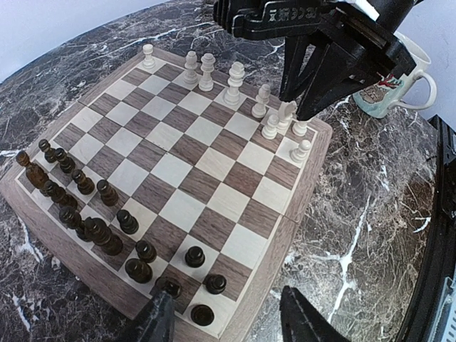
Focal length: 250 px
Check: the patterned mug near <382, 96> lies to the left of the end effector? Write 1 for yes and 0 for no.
0
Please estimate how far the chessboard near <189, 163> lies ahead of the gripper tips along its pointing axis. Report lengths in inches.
6.0 in
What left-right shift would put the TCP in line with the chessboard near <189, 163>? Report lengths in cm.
3.5 cm to the left
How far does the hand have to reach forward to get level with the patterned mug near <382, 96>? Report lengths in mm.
280 mm
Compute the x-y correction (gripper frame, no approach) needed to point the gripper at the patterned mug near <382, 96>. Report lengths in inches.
9.9 in to the right / 2.6 in up
